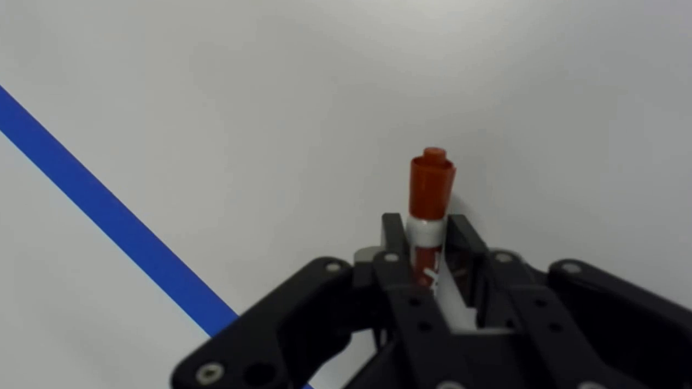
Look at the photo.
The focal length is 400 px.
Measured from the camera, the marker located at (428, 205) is 16 centimeters away.
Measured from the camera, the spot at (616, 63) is 17 centimeters away.
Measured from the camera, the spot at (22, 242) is 27 centimeters away.
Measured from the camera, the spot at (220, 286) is 23 centimeters away.
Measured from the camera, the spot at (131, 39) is 23 centimeters away.
